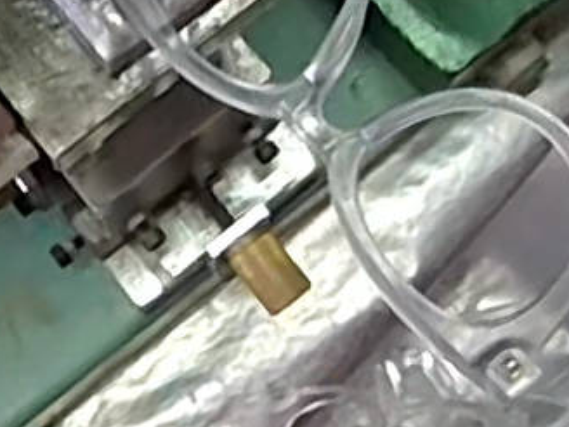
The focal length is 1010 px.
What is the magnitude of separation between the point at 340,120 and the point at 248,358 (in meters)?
0.107

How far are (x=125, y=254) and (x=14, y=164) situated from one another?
3.99 inches

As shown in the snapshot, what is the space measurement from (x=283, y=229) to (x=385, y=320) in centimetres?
5.9

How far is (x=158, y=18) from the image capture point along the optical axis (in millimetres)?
249

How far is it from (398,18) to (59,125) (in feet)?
0.583

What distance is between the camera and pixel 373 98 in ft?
1.362

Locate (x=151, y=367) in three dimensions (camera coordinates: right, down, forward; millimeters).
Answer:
(-57, 66, 434)

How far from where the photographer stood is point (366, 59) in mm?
414

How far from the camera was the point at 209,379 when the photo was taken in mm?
428

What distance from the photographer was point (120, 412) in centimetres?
42.8

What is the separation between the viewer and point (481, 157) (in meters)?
0.460

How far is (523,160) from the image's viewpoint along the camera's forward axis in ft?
1.529

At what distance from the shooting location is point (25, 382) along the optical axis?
15.19 inches

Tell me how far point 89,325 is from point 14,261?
0.038m

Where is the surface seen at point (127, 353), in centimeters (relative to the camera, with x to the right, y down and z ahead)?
(-6.8, 6.1, 43.7)

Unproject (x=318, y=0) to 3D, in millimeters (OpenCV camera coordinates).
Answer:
(14, -88, 422)

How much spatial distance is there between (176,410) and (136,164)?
0.482ft

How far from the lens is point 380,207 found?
0.453m
